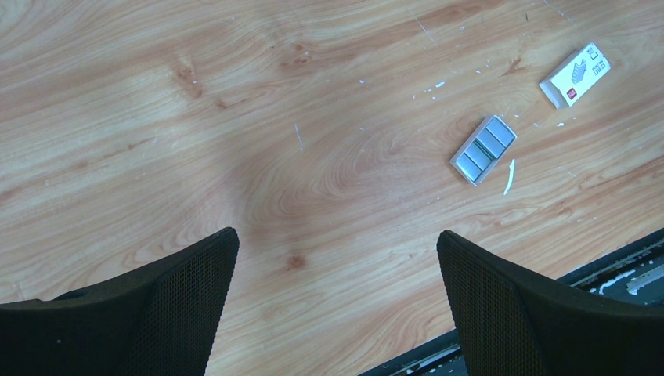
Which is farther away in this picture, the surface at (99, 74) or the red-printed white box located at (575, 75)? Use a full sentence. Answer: Comparing how far the surface at (99, 74) and the red-printed white box located at (575, 75) are from the camera, the farther is the red-printed white box located at (575, 75).
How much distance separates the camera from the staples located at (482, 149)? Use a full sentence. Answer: The picture puts the staples located at (482, 149) at a depth of 29.3cm.
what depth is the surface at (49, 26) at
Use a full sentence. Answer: The estimated depth of the surface at (49, 26) from the camera is 24.9cm.
